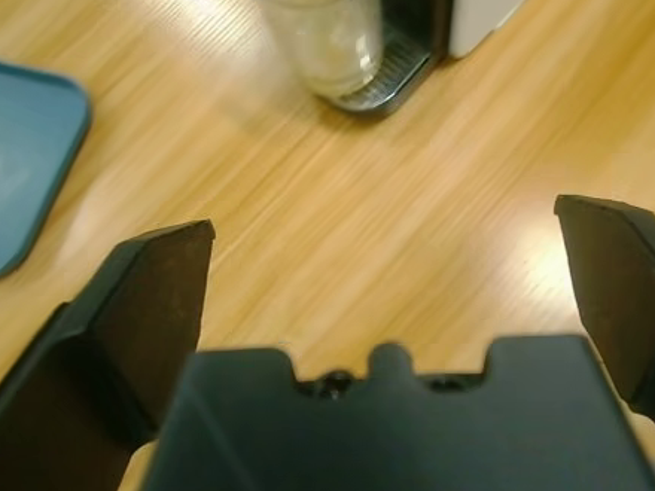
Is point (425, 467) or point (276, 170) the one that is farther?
point (276, 170)

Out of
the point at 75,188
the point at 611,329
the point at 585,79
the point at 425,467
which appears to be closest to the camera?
the point at 425,467

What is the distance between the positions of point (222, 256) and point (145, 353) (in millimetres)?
234

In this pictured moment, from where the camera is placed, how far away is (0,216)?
0.358 metres

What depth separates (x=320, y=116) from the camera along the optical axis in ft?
1.117

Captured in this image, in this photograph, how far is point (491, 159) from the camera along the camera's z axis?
0.308m

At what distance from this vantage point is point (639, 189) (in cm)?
28.3

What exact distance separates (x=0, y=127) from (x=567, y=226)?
1.404 feet

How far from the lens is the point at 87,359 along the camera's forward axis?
8.0 cm

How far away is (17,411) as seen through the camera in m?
0.068

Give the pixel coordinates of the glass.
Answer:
(322, 9)

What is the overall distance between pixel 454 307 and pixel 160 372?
0.733ft

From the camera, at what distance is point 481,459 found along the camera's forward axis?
4.4cm

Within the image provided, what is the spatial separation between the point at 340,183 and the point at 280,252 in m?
0.065

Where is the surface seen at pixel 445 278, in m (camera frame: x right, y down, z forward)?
(0.080, 0.023, 0.290)

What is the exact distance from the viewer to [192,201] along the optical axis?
0.338 meters

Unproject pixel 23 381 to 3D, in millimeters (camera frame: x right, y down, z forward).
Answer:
(-44, 20, 70)

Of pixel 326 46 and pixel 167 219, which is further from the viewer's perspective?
pixel 167 219
